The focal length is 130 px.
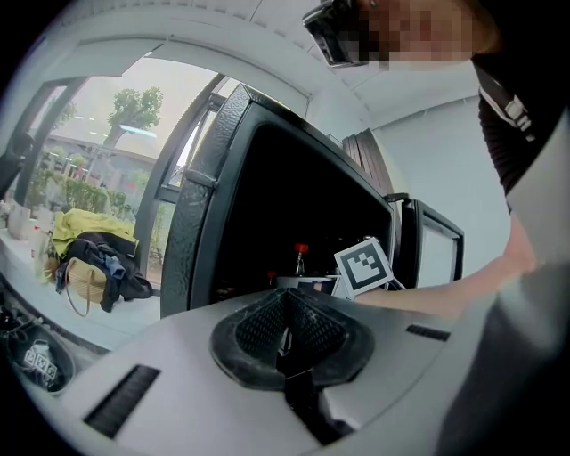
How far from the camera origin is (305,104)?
1.133 metres

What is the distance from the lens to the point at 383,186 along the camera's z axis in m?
0.587

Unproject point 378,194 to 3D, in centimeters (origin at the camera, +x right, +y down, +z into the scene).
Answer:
(17.3, -6.0, 22.0)

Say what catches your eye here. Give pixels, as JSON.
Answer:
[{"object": "open black fridge", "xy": [294, 197]}]

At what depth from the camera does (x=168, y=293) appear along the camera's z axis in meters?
0.065

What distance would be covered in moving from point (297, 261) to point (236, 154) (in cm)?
21.8

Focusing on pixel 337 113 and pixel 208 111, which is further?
pixel 337 113

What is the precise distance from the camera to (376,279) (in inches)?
6.15

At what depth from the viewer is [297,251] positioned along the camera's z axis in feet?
0.843

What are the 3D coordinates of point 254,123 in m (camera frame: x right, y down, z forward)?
(-0.027, -0.090, 0.099)

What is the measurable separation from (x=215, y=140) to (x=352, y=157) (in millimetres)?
985

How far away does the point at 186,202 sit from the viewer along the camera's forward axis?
7.5 centimetres

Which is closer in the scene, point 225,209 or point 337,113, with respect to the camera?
point 225,209

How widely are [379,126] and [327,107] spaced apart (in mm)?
976

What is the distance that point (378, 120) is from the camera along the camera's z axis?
135.0 centimetres

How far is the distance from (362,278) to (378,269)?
0.083ft

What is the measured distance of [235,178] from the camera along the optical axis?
0.091 meters

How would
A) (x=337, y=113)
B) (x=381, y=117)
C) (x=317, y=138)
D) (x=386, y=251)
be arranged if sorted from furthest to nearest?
(x=381, y=117) > (x=337, y=113) > (x=386, y=251) > (x=317, y=138)
